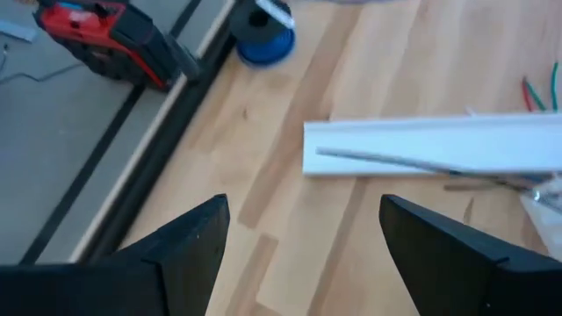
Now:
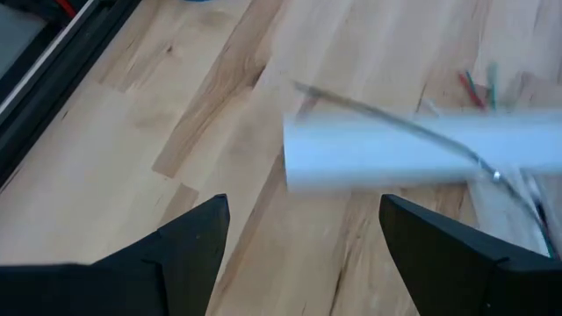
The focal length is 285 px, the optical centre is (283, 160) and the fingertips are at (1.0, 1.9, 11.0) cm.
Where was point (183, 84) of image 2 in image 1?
[258, 143]
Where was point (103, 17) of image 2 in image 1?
[191, 96]
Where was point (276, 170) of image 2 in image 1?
[347, 217]
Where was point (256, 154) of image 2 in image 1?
[328, 202]
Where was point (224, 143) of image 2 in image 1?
[297, 194]
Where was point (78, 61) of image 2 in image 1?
[173, 133]
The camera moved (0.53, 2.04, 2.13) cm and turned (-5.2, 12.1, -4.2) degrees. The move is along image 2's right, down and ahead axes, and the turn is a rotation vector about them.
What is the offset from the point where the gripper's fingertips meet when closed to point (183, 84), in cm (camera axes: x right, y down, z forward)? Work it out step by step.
In image 1: (258, 143)
Lens distortion: small
Without the rotation = (258, 143) rotated by (5.2, -12.1, 4.2) degrees = (197, 111)
Shift in y = 111 - 84 = 27 px
Pixels from centre = 111 - 160 = -49 px
Depth = (focal length * move down - pixels from centre * move ahead) / shift = (285 * 2.04 - (-49) * 2.13) / 27 = (581.4 - (-104.37)) / 27 = 685.77 / 27 = 25.4 cm
Right of the camera = (x - centre x) * depth / focal length = (183 - 283) * 25.4 / 285 = -8.9 cm
Down from the camera = (y - centre y) * depth / focal length = (84 - 160) * 25.4 / 285 = -6.8 cm
From the fingertips = (right, down, depth) - fingertips = (-8.9, -6.8, 25.4) - (1.0, 1.9, 11.0) = (-9.9, -8.7, 14.4) cm
Between the fingers? no
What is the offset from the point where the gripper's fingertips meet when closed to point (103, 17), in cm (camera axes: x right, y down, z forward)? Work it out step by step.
In image 1: (191, 96)
Lens distortion: small
Without the rotation = (191, 96) rotated by (5.2, -12.1, 4.2) degrees = (122, 50)
Shift in y = 50 - 17 = 33 px
Pixels from centre = 50 - 160 = -110 px
Depth = (focal length * move down - pixels from centre * move ahead) / shift = (285 * 2.04 - (-110) * 2.13) / 33 = (581.4 - (-234.3)) / 33 = 815.7 / 33 = 24.7 cm
Right of the camera ~ -15.8 cm
Down from the camera ~ -12.5 cm
From the fingertips = (right, down, depth) - fingertips = (-15.8, -12.5, 24.7) - (1.0, 1.9, 11.0) = (-16.8, -14.4, 13.7) cm
Between the fingers? no
